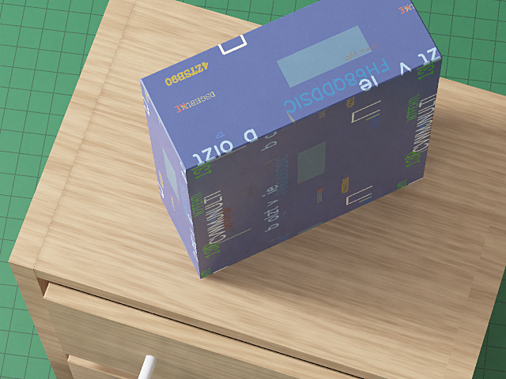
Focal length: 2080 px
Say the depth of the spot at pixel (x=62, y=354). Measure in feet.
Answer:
5.1 ft
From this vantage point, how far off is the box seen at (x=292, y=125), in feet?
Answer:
3.8 ft
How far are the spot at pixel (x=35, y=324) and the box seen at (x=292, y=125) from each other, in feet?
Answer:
1.3 ft
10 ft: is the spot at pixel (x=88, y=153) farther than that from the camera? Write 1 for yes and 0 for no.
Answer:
0
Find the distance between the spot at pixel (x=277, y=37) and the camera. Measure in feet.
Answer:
3.9 ft
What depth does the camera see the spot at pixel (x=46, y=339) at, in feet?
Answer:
5.0 ft
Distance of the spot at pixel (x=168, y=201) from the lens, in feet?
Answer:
4.4 ft
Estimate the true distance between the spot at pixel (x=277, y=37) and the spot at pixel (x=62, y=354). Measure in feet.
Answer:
1.4 ft
